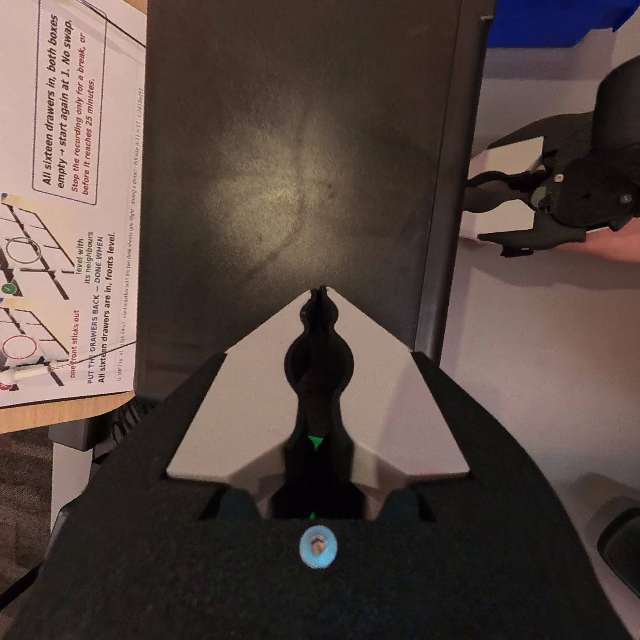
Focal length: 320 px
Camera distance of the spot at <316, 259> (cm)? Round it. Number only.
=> 15
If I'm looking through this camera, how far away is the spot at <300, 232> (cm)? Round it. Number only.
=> 15
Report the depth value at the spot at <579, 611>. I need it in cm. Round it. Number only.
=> 4
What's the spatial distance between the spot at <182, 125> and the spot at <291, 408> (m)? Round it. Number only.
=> 0.16
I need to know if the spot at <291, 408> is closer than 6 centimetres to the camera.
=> Nope
